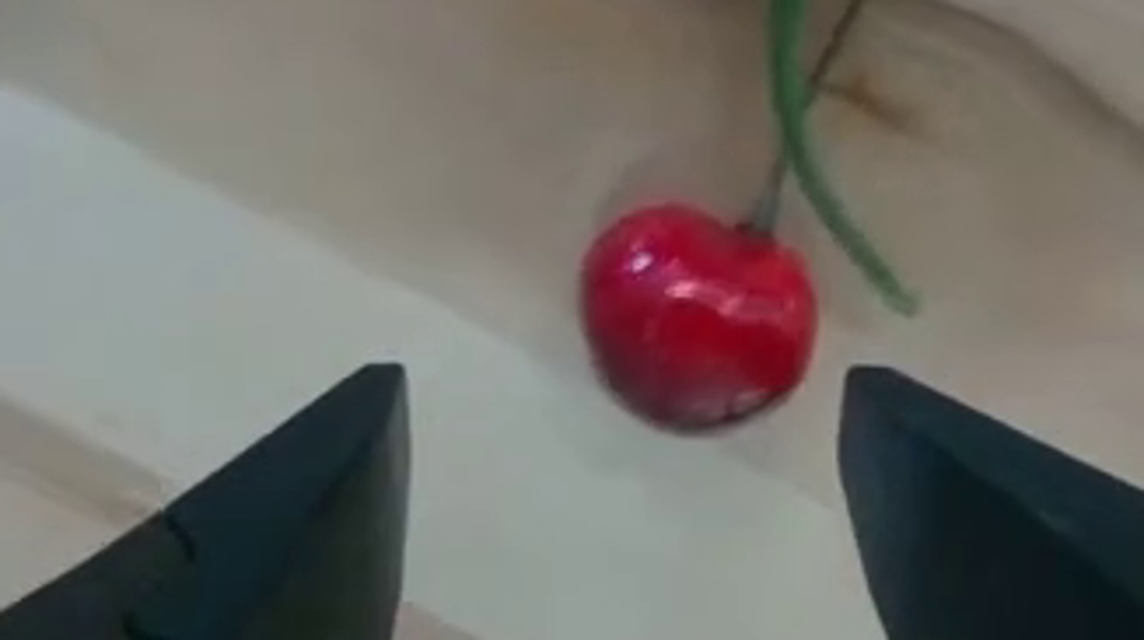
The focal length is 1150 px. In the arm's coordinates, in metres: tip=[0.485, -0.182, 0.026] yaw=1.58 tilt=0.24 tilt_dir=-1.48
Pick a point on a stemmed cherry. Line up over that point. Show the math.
Stemmed cherry: at (701, 309)
Where the gripper would land: (667, 389)
Error right in the image ≈ 0.002 m
Error up in the image ≈ 0.008 m
Image right, in the arm's axes = (cos(yaw), sin(yaw)) = (cos(1.58), sin(1.58)) = (-0.009, 1.000)
Image up, in the arm's axes = (-sin(yaw), cos(yaw)) = (-1.000, -0.009)
Move = error right * image right + error up * image up = 0.002 * (-0.009, 1.000) + 0.008 * (-1.000, -0.009) = (-0.008, 0.002) m
New position = tip + move = (0.485, -0.182) + (-0.008, 0.002) = (0.477, -0.180) m
Distance to move = sqrt((-0.008)^2 + 0.002^2) = 0.008 m
Lined up before the move (within 0.02 m)? 0.008 < 0.02, so yes
